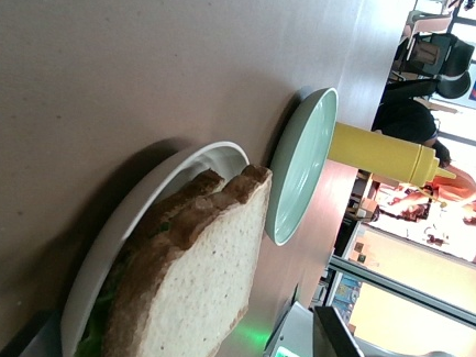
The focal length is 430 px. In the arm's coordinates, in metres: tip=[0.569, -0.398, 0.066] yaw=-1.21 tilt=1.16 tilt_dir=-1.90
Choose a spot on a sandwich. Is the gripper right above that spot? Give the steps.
Sandwich: pixel (177, 286)
Going straight down, the gripper lands at: (49, 242)
Offset right in the image ≈ 0.021 m
Offset up in the image ≈ -0.022 m
Image right, in the arm's axes = (cos(yaw), sin(yaw)) = (cos(-1.21), sin(-1.21)) = (0.353, -0.936)
Image up, in the arm's axes = (-sin(yaw), cos(yaw)) = (0.936, 0.353)
Move = offset right · image right + offset up · image up = 0.021 · (0.353, -0.936) + (-0.022) · (0.936, 0.353) = (-0.013, -0.027) m
New position = tip + move = (0.569, -0.398) + (-0.013, -0.027) = (0.556, -0.425) m
Distance to move = √((-0.013)² + (-0.027)²) = 0.030 m
Lined up (within 0.02 m)? 0.030 ≥ 0.02, so no
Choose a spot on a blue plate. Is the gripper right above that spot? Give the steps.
Blue plate: pixel (309, 145)
Going straight down, the gripper lands at: (49, 242)
Offset right in the image ≈ 0.375 m
Offset up in the image ≈ -0.205 m, after correcting for the viewing angle (in raw pixels, the point is above the landing spot)
Image right, in the arm's axes = (cos(yaw), sin(yaw)) = (cos(-1.21), sin(-1.21)) = (0.353, -0.936)
Image up, in the arm's axes = (-sin(yaw), cos(yaw)) = (0.936, 0.353)
Move = offset right · image right + offset up · image up = 0.375 · (0.353, -0.936) + (-0.205) · (0.936, 0.353) = (-0.060, -0.423) m
New position = tip + move = (0.569, -0.398) + (-0.060, -0.423) = (0.509, -0.821) m
Distance to move = √((-0.060)² + (-0.423)²) = 0.427 m
Lined up (within 0.02 m)? 0.427 ≥ 0.02, so no
